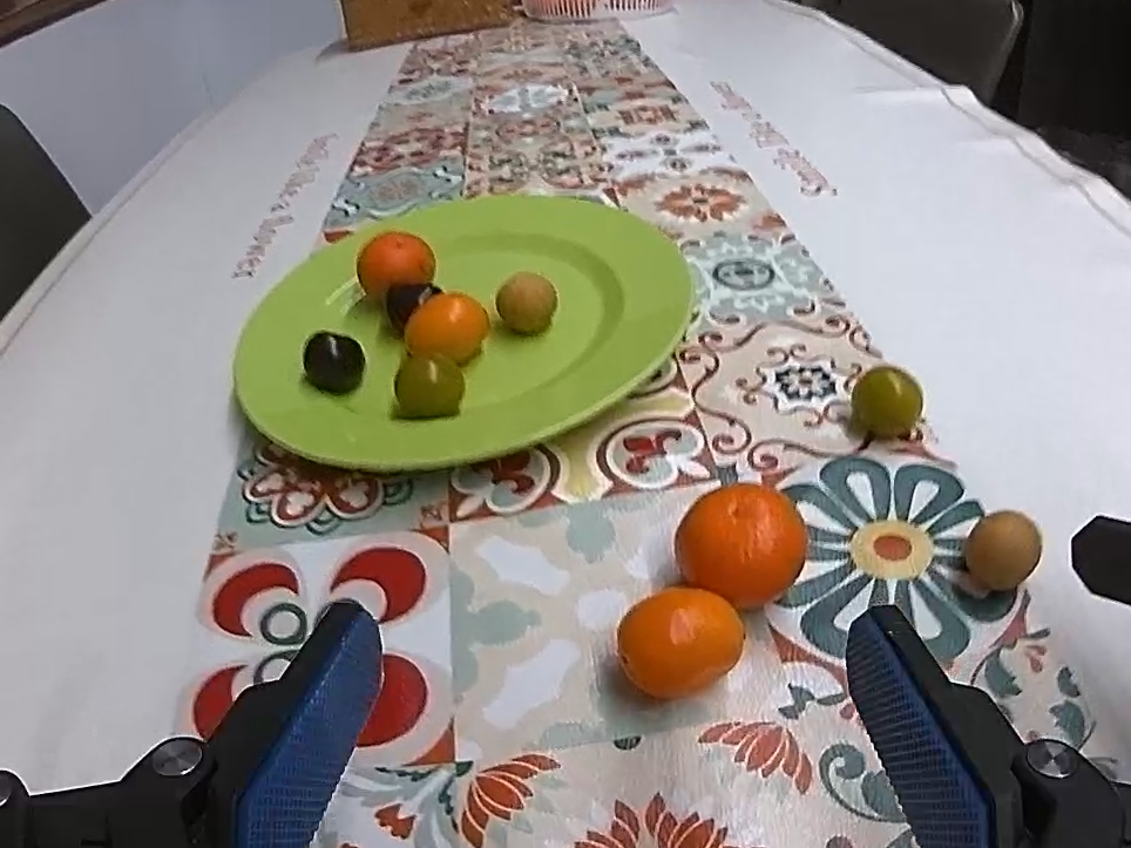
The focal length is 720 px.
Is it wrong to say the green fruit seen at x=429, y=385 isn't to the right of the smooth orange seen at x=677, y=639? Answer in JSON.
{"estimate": "no"}
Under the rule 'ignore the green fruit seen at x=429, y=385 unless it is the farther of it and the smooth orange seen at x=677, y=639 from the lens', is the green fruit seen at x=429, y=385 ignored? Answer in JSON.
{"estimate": "no"}
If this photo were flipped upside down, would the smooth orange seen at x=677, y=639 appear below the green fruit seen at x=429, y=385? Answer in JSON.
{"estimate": "no"}
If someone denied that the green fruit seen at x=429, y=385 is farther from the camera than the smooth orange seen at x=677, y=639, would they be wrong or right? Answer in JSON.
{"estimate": "wrong"}
